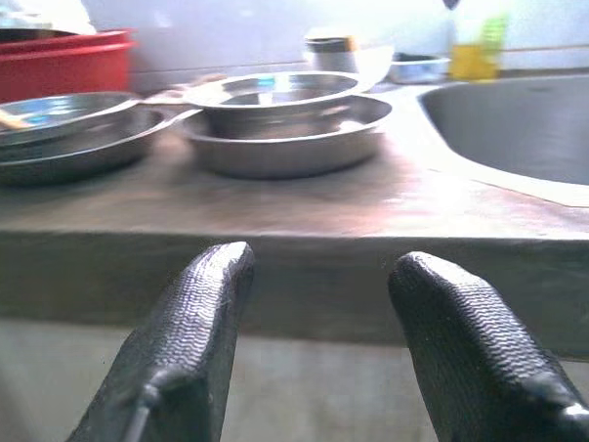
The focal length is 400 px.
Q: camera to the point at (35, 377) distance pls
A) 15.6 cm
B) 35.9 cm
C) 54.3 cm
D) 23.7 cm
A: B
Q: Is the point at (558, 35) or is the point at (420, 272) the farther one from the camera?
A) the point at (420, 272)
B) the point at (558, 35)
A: B
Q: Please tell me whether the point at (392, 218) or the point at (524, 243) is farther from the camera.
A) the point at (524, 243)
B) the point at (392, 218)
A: B
